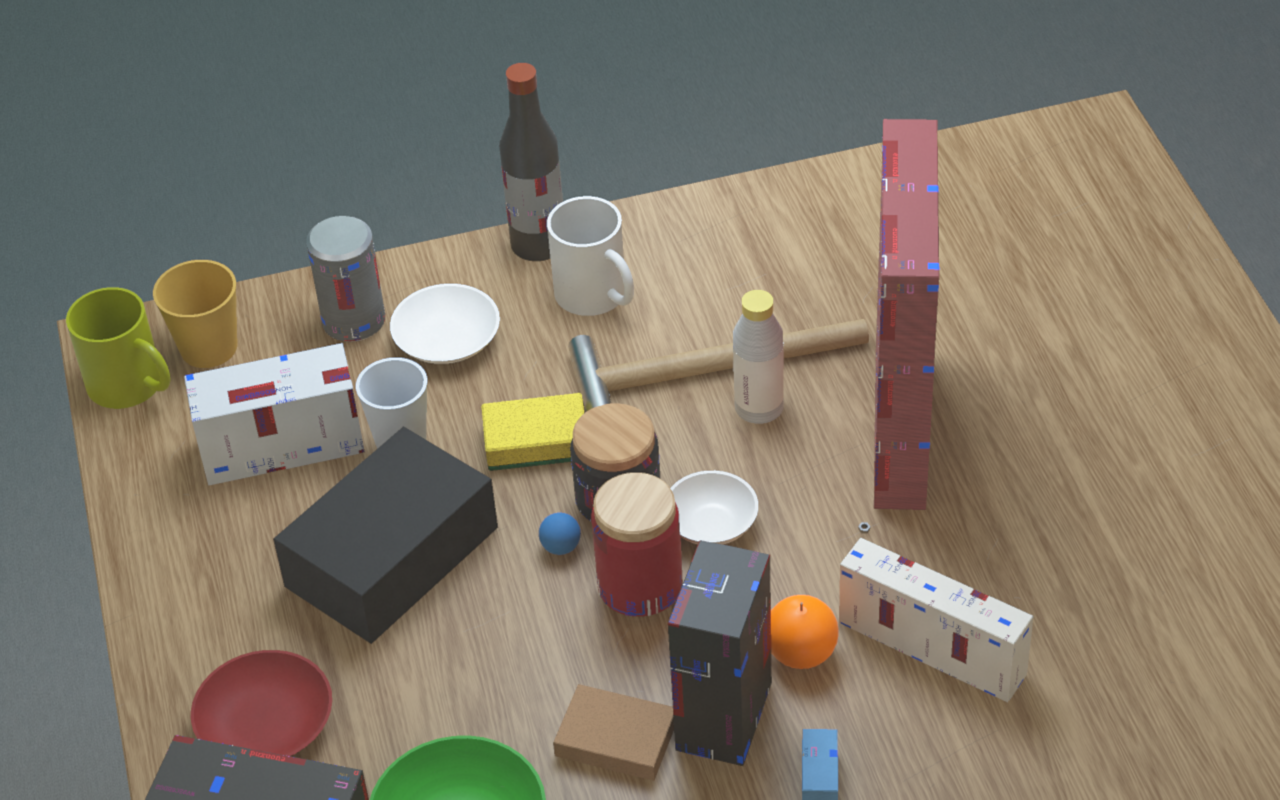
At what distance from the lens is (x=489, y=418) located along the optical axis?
7.940 feet

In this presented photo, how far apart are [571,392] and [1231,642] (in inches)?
27.22

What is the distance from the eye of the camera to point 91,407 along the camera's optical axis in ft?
8.198

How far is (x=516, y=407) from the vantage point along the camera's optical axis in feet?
7.968

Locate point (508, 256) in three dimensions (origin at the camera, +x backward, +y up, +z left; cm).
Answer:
(-262.5, 15.2, 14.0)

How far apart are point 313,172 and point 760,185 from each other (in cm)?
143.8

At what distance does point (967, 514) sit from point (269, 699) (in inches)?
26.59

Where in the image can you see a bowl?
(444, 323)

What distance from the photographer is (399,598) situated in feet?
7.464

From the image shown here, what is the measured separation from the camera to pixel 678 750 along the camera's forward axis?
2172 millimetres

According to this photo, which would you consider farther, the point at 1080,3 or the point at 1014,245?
the point at 1080,3

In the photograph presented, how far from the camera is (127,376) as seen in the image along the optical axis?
246.7 cm

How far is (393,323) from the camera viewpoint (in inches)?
99.39

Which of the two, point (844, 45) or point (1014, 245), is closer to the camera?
point (1014, 245)

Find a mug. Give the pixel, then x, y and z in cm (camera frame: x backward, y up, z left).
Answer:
[116,348], at (-243.7, 5.1, 51.6)

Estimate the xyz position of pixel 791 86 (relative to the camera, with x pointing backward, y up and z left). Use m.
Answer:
(-4.053, 0.514, -0.248)

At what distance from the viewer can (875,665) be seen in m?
2.229

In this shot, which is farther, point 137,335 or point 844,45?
point 844,45

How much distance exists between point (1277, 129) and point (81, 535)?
76.90 inches
